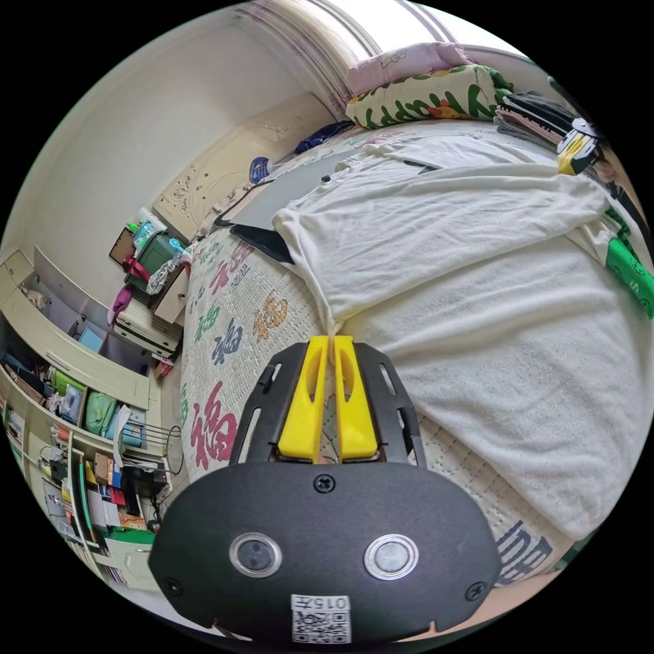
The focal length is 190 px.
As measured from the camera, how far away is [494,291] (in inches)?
5.05

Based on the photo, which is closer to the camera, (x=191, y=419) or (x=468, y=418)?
(x=468, y=418)

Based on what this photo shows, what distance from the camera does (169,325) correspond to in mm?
1599

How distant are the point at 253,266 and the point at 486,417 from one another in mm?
477

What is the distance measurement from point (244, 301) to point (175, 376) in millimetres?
2239

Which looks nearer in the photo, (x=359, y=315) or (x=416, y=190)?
(x=359, y=315)

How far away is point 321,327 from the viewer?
226mm

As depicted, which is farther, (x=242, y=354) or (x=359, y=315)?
(x=242, y=354)

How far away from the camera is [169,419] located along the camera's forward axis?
1.53 metres

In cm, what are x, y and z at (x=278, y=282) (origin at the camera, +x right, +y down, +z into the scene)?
(-8.6, -8.7, 31.3)

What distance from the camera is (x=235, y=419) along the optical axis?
235mm

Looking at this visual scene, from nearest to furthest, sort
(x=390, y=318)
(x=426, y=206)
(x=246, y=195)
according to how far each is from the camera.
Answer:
(x=390, y=318) → (x=426, y=206) → (x=246, y=195)

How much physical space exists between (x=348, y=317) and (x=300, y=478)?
167mm

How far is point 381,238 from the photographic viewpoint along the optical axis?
0.737 feet

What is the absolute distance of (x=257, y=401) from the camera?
0.253ft

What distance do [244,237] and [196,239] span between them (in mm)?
1437

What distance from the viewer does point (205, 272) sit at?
730 mm

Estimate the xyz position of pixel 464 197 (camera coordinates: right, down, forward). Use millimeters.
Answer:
(188, -189, 184)

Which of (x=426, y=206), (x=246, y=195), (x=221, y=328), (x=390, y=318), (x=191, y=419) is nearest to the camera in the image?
(x=390, y=318)

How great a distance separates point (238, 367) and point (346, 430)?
0.26m

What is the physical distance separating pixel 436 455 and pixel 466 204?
291 millimetres

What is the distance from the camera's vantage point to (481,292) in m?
0.14

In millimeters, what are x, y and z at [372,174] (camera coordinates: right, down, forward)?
(95, -352, 331)
